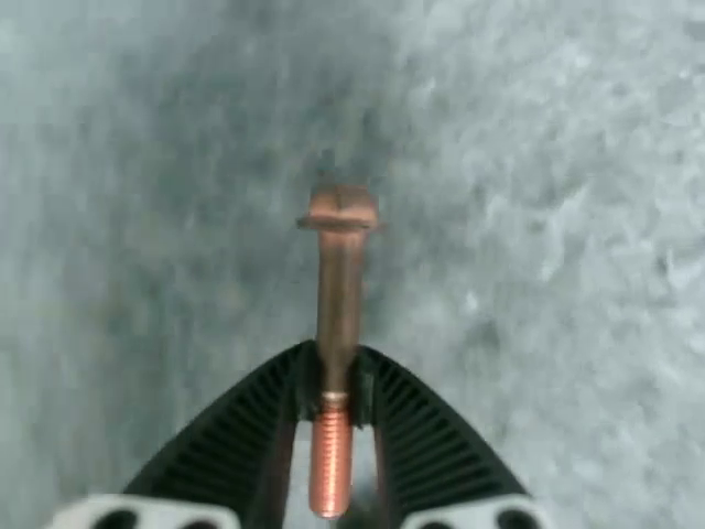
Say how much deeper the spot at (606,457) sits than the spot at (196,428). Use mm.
approximately 48 mm
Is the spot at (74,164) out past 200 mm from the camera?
no
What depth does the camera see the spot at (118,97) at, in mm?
approximately 141 mm
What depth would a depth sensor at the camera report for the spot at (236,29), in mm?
approximately 140 mm
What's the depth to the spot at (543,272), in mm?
approximately 139 mm
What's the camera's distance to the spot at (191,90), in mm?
approximately 141 mm
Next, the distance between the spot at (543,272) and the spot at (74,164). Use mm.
approximately 136 mm
